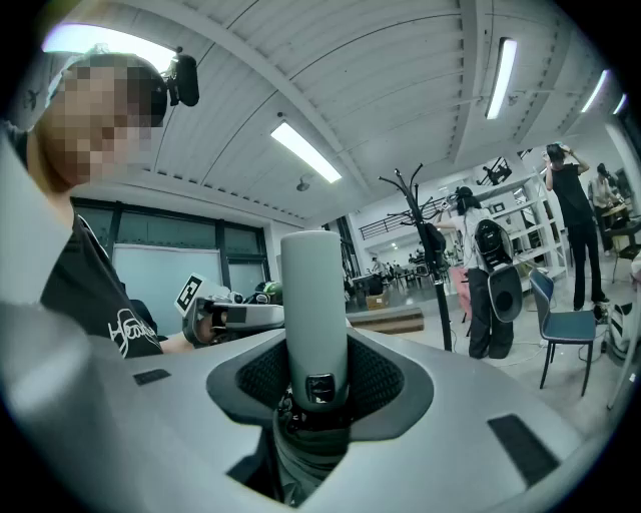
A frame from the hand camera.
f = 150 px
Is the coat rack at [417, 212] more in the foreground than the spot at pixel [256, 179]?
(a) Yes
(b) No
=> a
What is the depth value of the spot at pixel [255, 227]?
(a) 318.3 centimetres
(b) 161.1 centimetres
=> a
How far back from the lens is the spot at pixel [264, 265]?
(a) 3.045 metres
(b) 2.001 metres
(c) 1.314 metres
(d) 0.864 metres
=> a
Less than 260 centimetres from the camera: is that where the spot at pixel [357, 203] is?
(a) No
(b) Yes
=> a
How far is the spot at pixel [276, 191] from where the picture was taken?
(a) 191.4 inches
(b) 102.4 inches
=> b
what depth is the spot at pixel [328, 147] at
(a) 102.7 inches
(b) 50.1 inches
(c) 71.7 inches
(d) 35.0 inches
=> c
